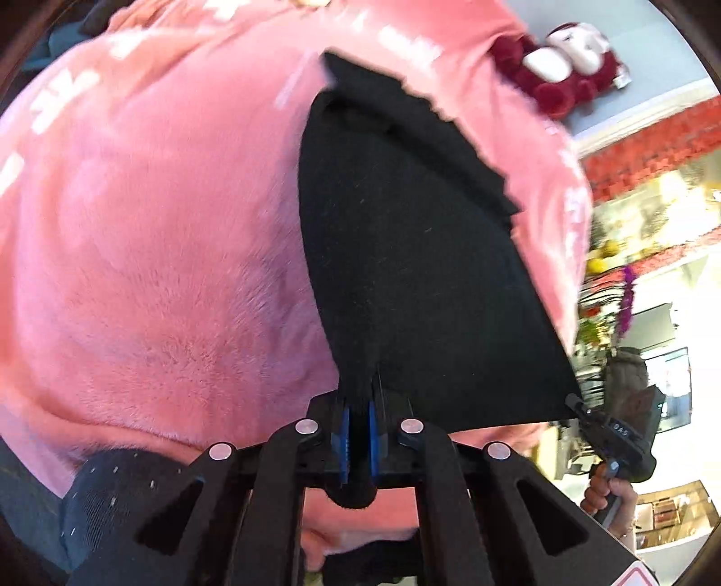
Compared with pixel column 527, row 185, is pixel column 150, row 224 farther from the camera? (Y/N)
N.
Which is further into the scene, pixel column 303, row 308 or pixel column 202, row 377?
pixel column 303, row 308
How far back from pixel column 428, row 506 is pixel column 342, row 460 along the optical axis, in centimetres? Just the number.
2.0
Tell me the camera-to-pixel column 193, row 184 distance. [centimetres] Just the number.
15.3
